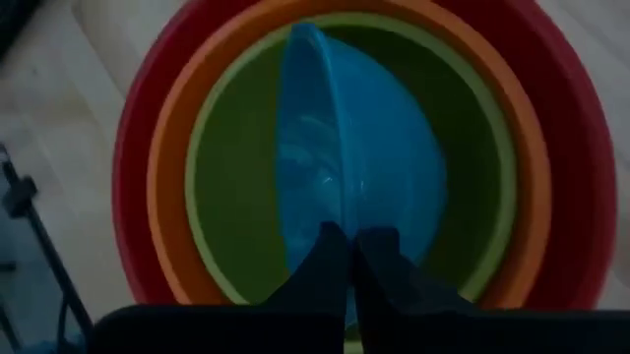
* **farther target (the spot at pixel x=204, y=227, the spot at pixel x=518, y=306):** The spot at pixel x=204, y=227.
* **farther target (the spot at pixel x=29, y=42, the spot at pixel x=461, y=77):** The spot at pixel x=29, y=42.
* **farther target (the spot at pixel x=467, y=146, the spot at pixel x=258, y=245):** The spot at pixel x=258, y=245.
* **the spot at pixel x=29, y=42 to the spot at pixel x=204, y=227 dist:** 384 mm.
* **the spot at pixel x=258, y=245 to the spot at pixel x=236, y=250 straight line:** 14 mm.
